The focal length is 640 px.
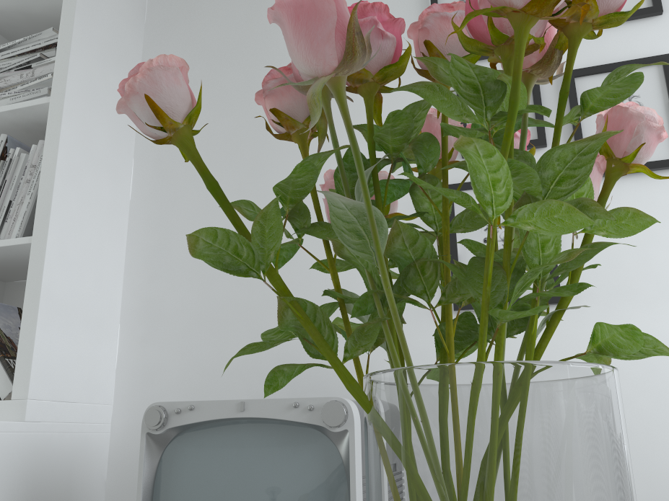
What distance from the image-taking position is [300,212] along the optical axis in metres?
0.47

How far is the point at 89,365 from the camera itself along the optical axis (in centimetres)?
160

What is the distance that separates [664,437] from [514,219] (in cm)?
117

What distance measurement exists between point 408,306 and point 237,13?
1.04m

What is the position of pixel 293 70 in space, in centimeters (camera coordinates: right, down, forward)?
(-3, -14, 48)

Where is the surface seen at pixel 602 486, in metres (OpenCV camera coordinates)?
(0.14, 0.13, 0.35)

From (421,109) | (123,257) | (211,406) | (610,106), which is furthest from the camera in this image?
(123,257)

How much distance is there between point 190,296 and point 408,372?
54.4 inches

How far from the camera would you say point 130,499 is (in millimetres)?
1588

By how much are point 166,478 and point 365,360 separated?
1.74ft

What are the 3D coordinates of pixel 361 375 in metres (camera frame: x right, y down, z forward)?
(0.02, 0.09, 0.45)

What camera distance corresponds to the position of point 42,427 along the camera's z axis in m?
1.43

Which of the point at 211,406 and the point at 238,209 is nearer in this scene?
the point at 238,209

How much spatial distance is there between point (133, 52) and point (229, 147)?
467 millimetres

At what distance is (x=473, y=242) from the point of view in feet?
1.38

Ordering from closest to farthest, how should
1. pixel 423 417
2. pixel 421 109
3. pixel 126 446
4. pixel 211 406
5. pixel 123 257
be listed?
pixel 423 417 → pixel 421 109 → pixel 211 406 → pixel 126 446 → pixel 123 257

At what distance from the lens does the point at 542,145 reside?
1.51m

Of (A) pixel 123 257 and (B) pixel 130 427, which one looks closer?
(B) pixel 130 427

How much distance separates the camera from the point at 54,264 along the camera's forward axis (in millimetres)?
1509

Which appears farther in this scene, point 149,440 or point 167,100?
point 149,440

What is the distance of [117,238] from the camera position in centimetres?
176

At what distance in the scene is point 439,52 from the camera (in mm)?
487

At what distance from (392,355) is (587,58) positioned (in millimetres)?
1366
